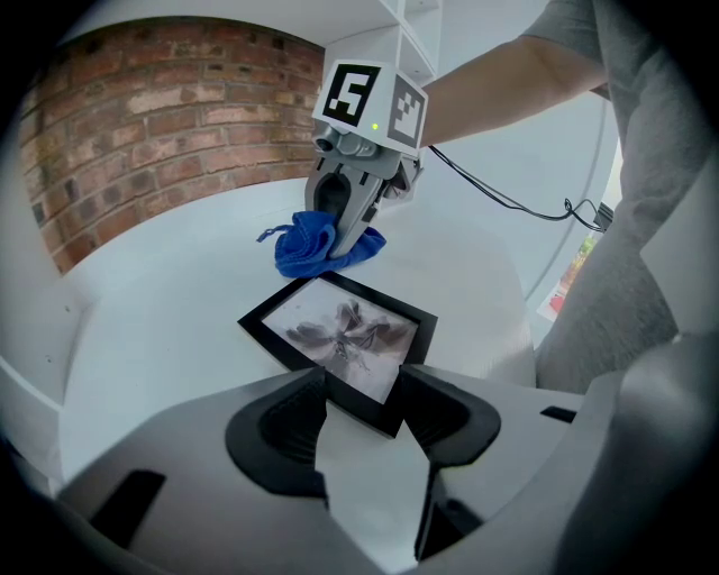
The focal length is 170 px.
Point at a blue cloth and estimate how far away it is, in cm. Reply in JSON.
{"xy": [303, 246], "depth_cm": 15.3}
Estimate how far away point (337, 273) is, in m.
0.21
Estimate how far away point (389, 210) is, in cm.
47.3
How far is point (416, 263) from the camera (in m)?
0.25
